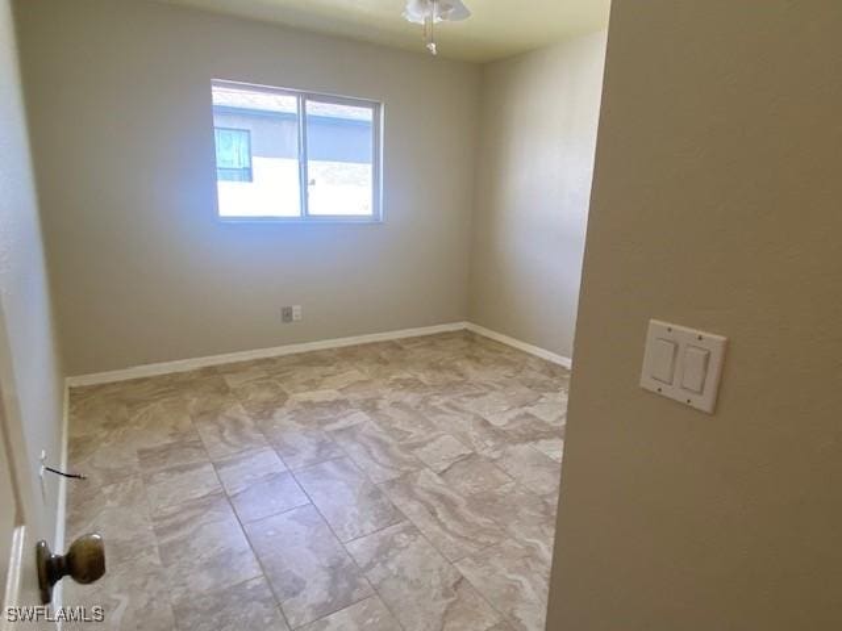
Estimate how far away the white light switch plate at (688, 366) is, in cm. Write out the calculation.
Endpoints: (642, 357), (721, 375)
True size ≈ 11.6 cm
Size in pixels = √((721 - 642)² + (375 - 357)²) = 81 px
Focal length ≈ 480 px
Distance from the camera = focal length × true size / size in pixels = 480 × 11.6 / 81 = 68.7 cm
